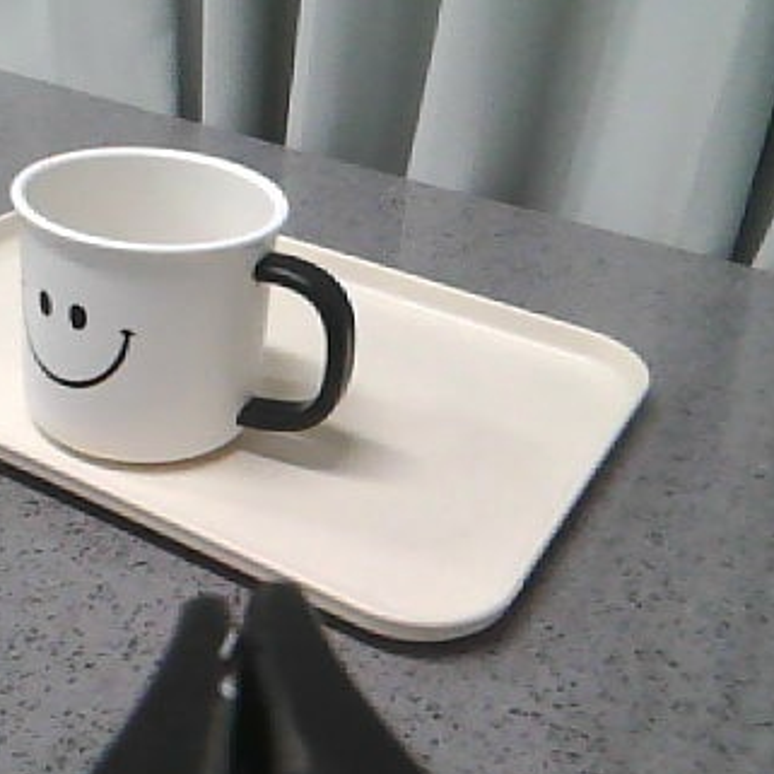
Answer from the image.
Is the mug small enough across to fit between gripper fingers set to 8 in? Return a boolean. -> True
Someone wants to drag the mug to the glossy black C-shaped handle. Do they drag it right or left in the picture? -> Right
